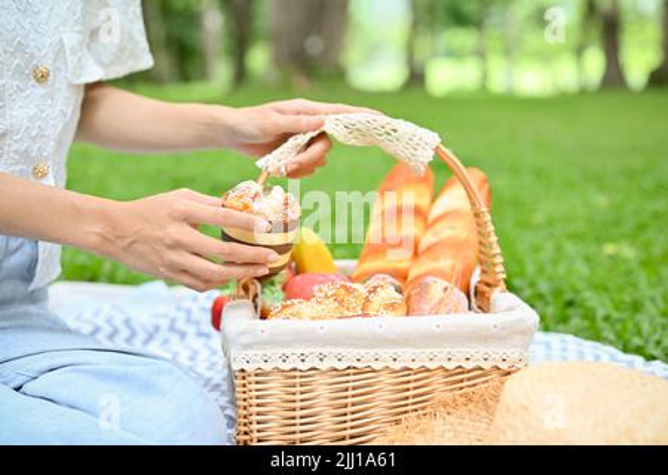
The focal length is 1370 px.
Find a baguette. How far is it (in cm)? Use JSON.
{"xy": [450, 236], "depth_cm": 177.4}
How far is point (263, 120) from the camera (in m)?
1.693
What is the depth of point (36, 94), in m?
1.555
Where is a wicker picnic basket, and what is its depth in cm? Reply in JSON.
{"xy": [373, 358], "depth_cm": 149.5}
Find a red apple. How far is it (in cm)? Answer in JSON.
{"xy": [309, 284], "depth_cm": 167.0}
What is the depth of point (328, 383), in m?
1.507
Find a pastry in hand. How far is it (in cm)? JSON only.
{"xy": [270, 213], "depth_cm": 152.5}
